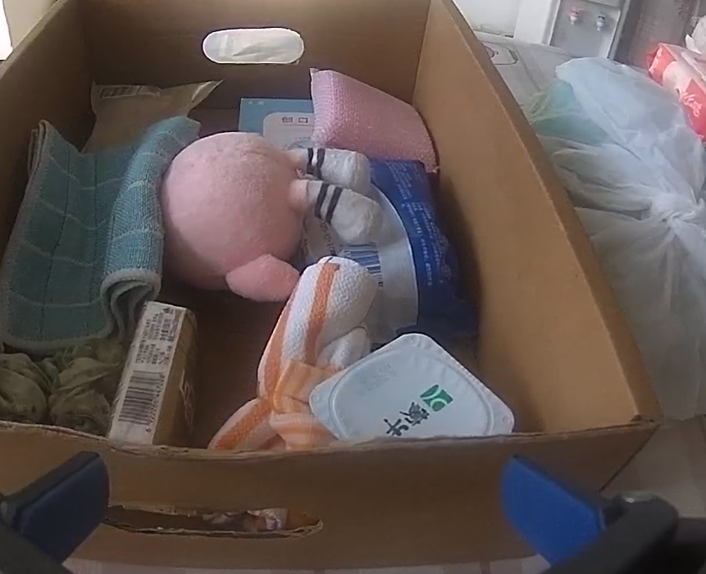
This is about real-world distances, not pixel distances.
How far is the spot at pixel [107, 365] from the spot at pixel [660, 21]?

Approx. 194.1 cm.

If I drew a straight line from the spot at pixel [432, 547] to the spot at pixel [150, 340], how long would it be?

Approx. 15.0 cm.

is the spot at pixel [138, 421] further away than 14 cm from cam
Answer yes or no.

Yes.

Which one is more in the foreground, the spot at pixel [660, 21] or the spot at pixel [150, 340]?

The spot at pixel [150, 340].

